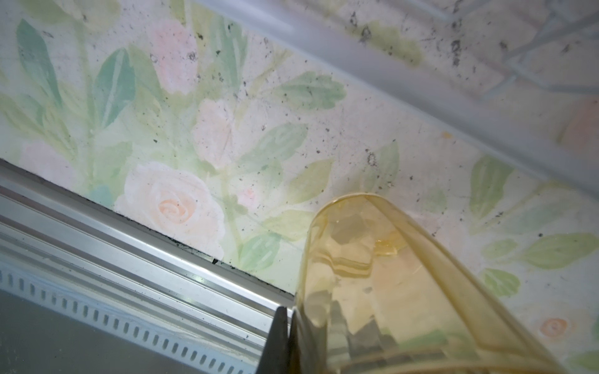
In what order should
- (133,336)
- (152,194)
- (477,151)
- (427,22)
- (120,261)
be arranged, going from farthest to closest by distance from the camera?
(133,336), (120,261), (152,194), (477,151), (427,22)

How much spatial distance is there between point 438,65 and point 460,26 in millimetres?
20

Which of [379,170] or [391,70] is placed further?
[379,170]

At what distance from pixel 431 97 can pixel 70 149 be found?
263mm

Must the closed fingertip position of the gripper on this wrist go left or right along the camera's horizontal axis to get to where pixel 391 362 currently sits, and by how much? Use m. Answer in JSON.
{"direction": "right", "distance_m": 0.061}

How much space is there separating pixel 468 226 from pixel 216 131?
0.202 meters

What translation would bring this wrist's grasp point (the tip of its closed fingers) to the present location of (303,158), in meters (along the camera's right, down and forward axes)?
(0.008, -0.077, 0.058)

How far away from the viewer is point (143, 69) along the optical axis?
140 millimetres

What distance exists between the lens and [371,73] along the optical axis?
0.433 feet

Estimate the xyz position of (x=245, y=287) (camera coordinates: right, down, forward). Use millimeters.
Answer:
(-45, 79, 198)

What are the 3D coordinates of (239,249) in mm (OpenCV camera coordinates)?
(-47, 42, 182)

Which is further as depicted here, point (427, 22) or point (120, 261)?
point (120, 261)

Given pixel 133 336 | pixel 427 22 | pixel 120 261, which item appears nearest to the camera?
pixel 427 22

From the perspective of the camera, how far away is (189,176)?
0.163 metres

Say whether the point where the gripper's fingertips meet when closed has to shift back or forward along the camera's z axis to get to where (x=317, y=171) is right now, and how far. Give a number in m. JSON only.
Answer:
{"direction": "forward", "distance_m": 0.061}

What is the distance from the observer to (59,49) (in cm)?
13.9

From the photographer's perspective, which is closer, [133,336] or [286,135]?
[286,135]

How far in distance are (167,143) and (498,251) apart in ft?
0.879

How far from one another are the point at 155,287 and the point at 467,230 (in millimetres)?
280

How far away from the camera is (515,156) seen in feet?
0.466

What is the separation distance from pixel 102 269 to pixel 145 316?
0.199ft

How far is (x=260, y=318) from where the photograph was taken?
8.19 inches

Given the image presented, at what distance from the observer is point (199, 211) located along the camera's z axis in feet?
0.566

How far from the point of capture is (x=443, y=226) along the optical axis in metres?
0.162

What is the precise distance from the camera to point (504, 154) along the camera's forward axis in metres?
0.142

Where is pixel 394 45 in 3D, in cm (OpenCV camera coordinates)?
(6.1, -8.6, 12.6)

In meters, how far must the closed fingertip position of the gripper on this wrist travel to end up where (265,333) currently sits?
0.148
